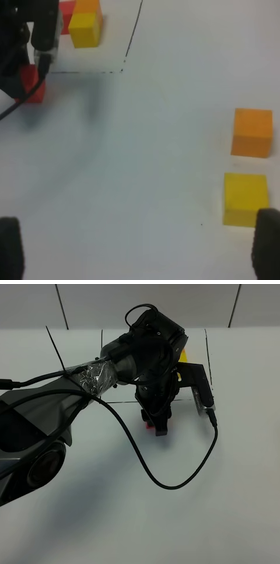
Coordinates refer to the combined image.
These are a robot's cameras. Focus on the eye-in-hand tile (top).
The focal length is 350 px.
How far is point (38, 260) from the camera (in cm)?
37.7
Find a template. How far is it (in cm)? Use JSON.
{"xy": [112, 44], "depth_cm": 59.4}
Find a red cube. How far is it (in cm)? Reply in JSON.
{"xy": [31, 85], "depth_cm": 46.0}
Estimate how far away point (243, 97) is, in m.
0.472
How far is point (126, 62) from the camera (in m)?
0.559
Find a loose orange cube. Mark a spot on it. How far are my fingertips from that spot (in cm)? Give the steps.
Where the fingertips would meet: pixel (133, 232), depth ≈ 12.0 cm
Loose orange cube: pixel (252, 132), depth ≈ 39.0 cm
Forward = object depth - fingertip depth = 39.0 - 12.0 = 27.0 cm
Right of the fingertips ≈ 14.1 cm
Down from the fingertips ≈ -4.2 cm
Distance = √(forward² + right² + down²) = √(27.0² + 14.1² + (-4.2)²) = 30.7 cm
